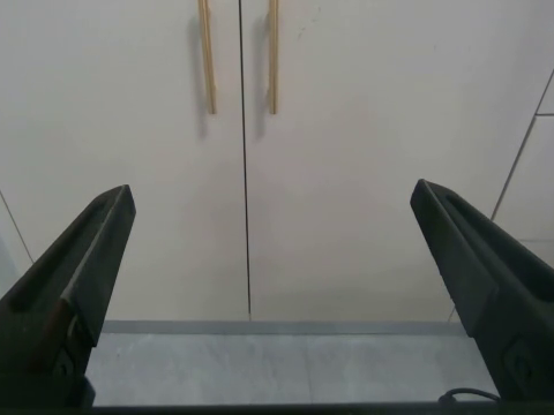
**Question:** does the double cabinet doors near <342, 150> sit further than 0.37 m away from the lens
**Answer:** Yes.

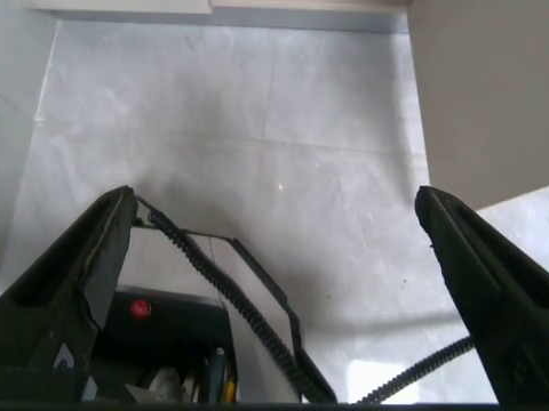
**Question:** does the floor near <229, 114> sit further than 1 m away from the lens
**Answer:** No.

